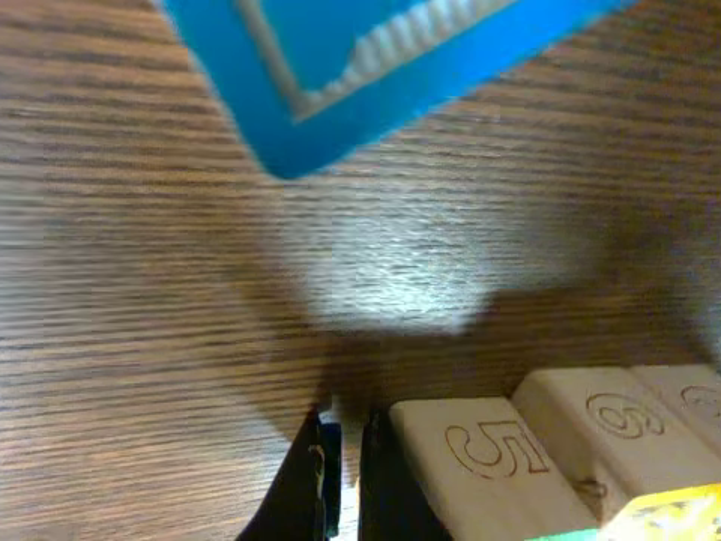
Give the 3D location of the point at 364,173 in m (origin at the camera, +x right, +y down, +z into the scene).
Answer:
(0.000, -0.014, 0.070)

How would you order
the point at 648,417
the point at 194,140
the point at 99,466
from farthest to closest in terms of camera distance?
the point at 648,417 > the point at 99,466 > the point at 194,140

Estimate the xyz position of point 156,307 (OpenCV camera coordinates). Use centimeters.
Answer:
(-3.0, 0.5, 7.0)

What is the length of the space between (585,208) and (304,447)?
0.207ft

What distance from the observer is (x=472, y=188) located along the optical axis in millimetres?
78

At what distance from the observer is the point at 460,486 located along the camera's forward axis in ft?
0.285

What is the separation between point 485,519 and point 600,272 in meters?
0.051

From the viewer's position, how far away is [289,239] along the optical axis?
0.072 metres

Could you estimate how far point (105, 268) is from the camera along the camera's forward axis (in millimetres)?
65

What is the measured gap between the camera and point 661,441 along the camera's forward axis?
10.0cm

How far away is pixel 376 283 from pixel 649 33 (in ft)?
0.179

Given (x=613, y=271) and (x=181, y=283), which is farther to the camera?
(x=613, y=271)

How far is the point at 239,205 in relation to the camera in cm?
6.6

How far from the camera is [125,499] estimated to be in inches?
3.56

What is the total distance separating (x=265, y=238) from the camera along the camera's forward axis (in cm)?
7.0

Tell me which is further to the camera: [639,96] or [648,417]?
[648,417]

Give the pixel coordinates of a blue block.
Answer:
(376,60)
